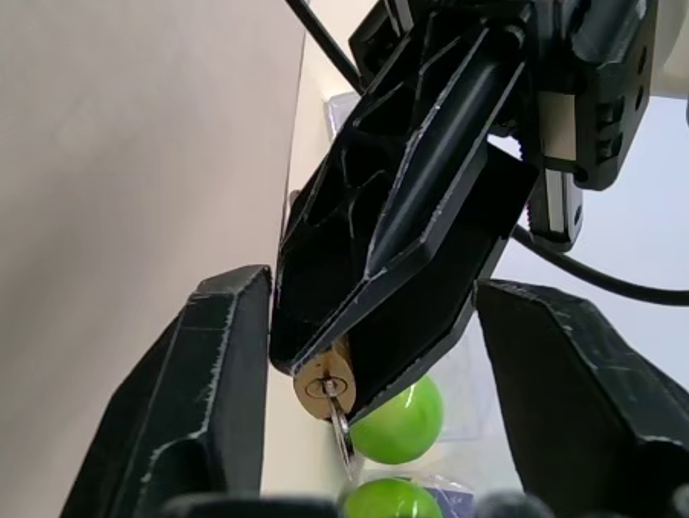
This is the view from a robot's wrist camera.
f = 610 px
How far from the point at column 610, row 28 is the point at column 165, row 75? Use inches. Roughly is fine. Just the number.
9
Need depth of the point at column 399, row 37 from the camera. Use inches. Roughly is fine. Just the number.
5
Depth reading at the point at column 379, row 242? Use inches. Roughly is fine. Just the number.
4
